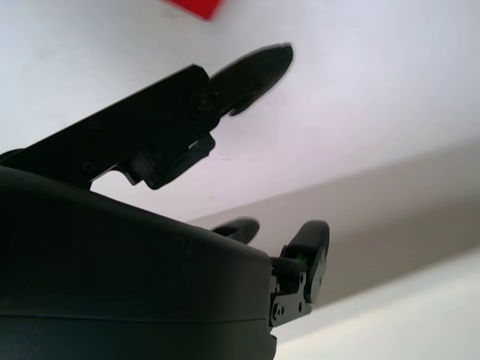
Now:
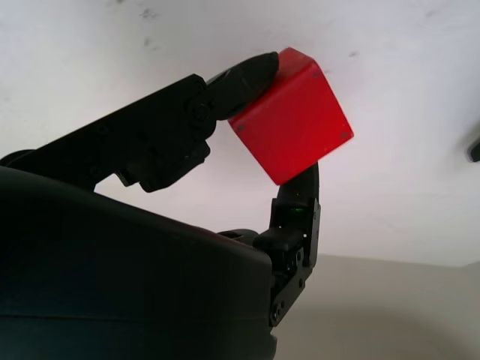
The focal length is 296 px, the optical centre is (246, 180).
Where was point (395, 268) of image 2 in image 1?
[454, 158]
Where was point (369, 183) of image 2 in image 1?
[410, 75]
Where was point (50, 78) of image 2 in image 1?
[97, 86]
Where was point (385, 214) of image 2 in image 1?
[433, 103]
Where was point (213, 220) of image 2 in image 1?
[269, 173]
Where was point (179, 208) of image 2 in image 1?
[236, 171]
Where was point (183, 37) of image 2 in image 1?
out of view
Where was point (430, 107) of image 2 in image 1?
out of view
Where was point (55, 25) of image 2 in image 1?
[90, 32]
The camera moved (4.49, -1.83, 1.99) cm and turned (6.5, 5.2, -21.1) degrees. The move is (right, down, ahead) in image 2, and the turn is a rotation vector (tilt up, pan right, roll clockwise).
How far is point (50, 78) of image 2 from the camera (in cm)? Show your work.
In image 1: (97, 86)
Lens distortion: small
With the camera's turn undone = (97, 86) rotated by (-6.5, -5.2, 21.1) degrees = (108, 66)
Disparity in x = 108 − 50 = 58 px
Pixels from centre = 108 − 246 = -138 px
Depth = (focal length × move right − pixels from centre × move ahead) ÷ disparity = (296 × 4.49 − (-138) × 1.99) ÷ 58 = (1329.04 − (-274.62)) ÷ 58 = 1603.66 ÷ 58 = 27.6 cm
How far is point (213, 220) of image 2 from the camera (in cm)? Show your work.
In image 1: (269, 173)
Lens distortion: small
With the camera's turn undone = (269, 173) rotated by (-6.5, -5.2, 21.1) degrees = (238, 210)
Disparity in x = 238 − 213 = 25 px
Pixels from centre = 238 − 246 = -8 px
Depth = (focal length × move right − pixels from centre × move ahead) ÷ disparity = (296 × 4.49 − (-8) × 1.99) ÷ 25 = (1329.04 − (-15.92)) ÷ 25 = 1344.96 ÷ 25 = 53.8 cm
